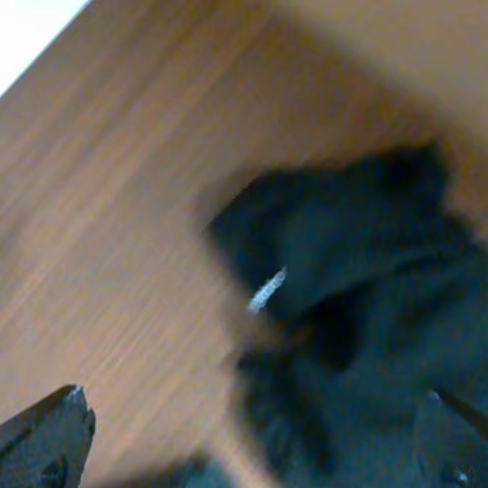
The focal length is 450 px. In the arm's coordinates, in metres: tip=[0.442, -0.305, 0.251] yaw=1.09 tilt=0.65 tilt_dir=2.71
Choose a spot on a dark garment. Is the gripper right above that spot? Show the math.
Dark garment: at (404, 297)
Spot straight below the gripper: (265, 365)
Error right in the image ~ 0.086 m
Error up in the image ~ 0.044 m
Image right, in the arm's axes = (cos(yaw), sin(yaw)) = (cos(1.09), sin(1.09)) = (0.462, 0.887)
Image up, in the arm's axes = (-sin(yaw), cos(yaw)) = (-0.887, 0.462)
Move = error right * image right + error up * image up = 0.086 * (0.462, 0.887) + 0.044 * (-0.887, 0.462) = (0.001, 0.097) m
Goal = tip + move = (0.442, -0.305) + (0.001, 0.097) = (0.443, -0.208) m
Length of the move = sqrt(0.001**2 + 0.097**2) = 0.097 m
Lined up (within 0.02 m)? 0.097 >= 0.02, so no
